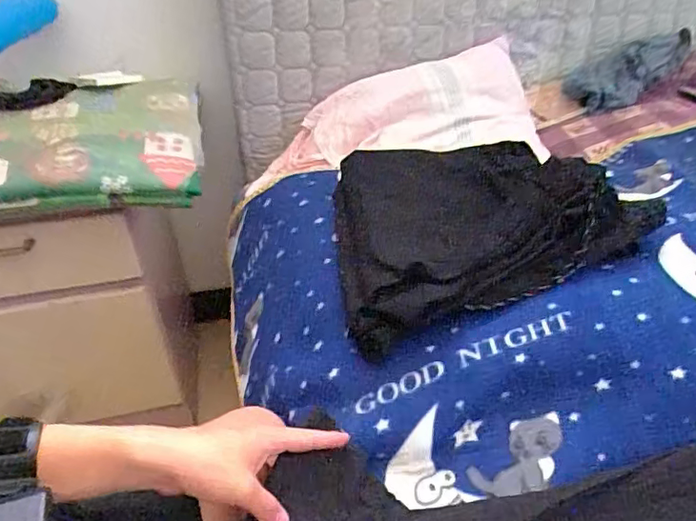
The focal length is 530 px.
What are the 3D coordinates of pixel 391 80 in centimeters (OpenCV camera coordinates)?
(8.9, -36.7, 108.9)

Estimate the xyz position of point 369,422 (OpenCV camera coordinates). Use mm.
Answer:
(22, 168, 550)

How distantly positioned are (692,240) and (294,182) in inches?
23.58

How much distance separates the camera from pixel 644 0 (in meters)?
1.274

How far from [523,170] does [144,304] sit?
794mm

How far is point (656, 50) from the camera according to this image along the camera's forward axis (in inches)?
47.95

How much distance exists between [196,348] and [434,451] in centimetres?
111.0

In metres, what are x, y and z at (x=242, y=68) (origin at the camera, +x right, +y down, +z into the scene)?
(-0.216, -0.396, 1.111)

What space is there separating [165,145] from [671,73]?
1.107 meters

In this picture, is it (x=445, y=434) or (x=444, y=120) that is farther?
(x=444, y=120)

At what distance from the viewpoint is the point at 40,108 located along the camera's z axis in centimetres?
95.2

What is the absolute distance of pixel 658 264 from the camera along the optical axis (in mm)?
627

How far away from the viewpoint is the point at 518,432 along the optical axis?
54.7cm

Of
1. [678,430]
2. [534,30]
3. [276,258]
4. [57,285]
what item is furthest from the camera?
[534,30]

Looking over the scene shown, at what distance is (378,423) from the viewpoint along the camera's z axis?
0.546 m

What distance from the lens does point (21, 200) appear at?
2.531 feet

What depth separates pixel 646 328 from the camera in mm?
569

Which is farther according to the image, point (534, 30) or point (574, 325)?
point (534, 30)

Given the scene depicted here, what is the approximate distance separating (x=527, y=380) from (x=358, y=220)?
34.0 cm

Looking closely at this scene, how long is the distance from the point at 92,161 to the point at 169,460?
1.915ft

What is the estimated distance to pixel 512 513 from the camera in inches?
18.71

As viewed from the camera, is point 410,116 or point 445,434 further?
point 410,116

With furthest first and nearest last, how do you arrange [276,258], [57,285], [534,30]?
[534,30], [57,285], [276,258]
